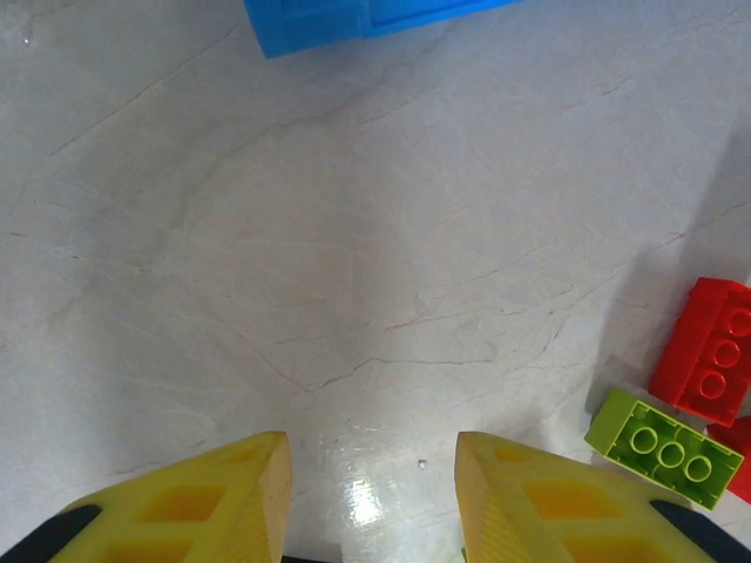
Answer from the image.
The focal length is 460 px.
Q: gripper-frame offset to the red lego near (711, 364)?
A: 16.1 cm right, 5.6 cm down and 10.8 cm forward
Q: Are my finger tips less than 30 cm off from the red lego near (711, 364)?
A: Yes
